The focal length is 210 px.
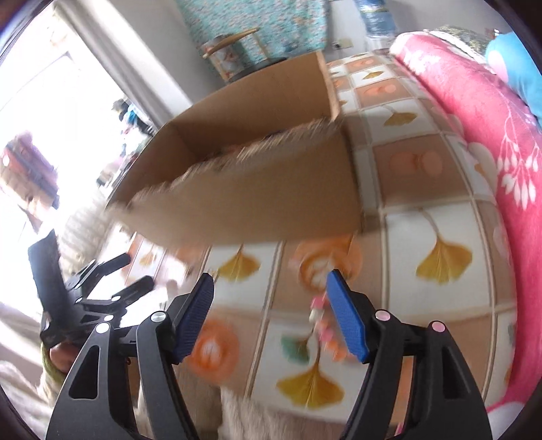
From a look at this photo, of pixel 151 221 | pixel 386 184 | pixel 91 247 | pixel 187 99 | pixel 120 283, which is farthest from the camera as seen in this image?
pixel 91 247

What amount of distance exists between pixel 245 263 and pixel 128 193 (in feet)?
0.663

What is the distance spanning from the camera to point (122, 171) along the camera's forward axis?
3.904 ft

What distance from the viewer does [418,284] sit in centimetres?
12.6

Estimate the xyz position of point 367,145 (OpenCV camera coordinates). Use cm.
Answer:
(12.3, -9.9, 22.9)

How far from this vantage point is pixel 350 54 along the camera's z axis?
1.206 m

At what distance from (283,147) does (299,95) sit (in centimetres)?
22.1

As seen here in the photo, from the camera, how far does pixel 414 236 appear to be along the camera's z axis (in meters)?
0.147

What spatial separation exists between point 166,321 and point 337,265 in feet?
0.470

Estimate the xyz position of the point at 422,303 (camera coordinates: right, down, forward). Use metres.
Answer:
(0.115, 0.061, 0.117)

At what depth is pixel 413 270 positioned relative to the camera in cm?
13.4

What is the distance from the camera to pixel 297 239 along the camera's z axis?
202mm

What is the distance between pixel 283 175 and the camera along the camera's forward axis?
0.133 m

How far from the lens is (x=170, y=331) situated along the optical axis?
6.7 centimetres

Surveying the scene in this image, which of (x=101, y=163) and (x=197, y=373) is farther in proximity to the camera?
(x=101, y=163)

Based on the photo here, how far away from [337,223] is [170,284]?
0.226m

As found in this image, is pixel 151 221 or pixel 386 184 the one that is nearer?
pixel 386 184
